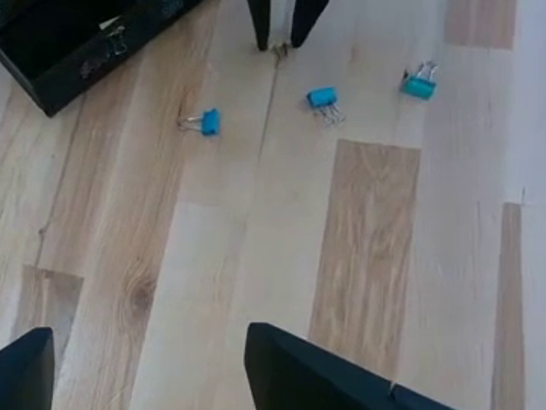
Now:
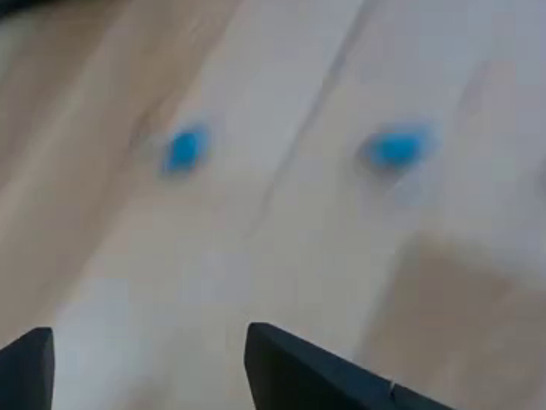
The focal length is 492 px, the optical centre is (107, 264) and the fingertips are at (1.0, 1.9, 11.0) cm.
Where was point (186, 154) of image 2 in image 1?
[210, 126]
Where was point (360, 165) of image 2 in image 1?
[304, 113]
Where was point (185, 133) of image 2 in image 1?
[207, 112]
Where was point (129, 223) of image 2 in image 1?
[190, 169]
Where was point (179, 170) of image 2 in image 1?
[209, 134]
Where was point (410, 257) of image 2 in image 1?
[339, 152]
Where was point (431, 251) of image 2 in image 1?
[347, 146]
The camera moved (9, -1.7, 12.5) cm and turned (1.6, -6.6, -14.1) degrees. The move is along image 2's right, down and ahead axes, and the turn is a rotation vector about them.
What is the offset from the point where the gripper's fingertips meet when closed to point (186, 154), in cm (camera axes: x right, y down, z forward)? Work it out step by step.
Match in image 1: (210, 126)
Lens distortion: small
Corrected for the turn = (210, 126) rotated by (-1.6, 6.6, 14.1) degrees = (300, 173)
Shift in x = 300 - 186 = 114 px
Pixels from centre = 300 - 107 = 193 px
Depth = (focal length * move right - pixels from centre * move ahead) / shift = (492 * 9 - 193 * 12.5) / 114 = (4428 - 2412.5) / 114 = 2015.5 / 114 = 17.7 cm
Right of the camera = (x - centre x) * depth / focal length = (186 - 107) * 17.7 / 492 = 2.8 cm
Down from the camera = (y - centre y) * depth / focal length = (154 - 264) * 17.7 / 492 = -4.0 cm
From the fingertips = (right, down, depth) - fingertips = (2.8, -4.0, 17.7) - (1.0, 1.9, 11.0) = (1.8, -5.9, 6.7) cm
Between the fingers? no
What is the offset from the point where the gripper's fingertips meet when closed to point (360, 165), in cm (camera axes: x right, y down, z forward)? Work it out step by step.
Match in image 1: (304, 113)
Lens distortion: too large to triangulate
Depth by eye: about 16.1 cm
Right of the camera = (x - centre x) * depth / focal length = (360 - 107) * 16.1 / 492 = 8.3 cm
Down from the camera = (y - centre y) * depth / focal length = (165 - 264) * 16.1 / 492 = -3.2 cm
From the fingertips = (right, down, depth) - fingertips = (8.3, -3.2, 16.1) - (1.0, 1.9, 11.0) = (7.3, -5.1, 5.1) cm
Between the fingers? no
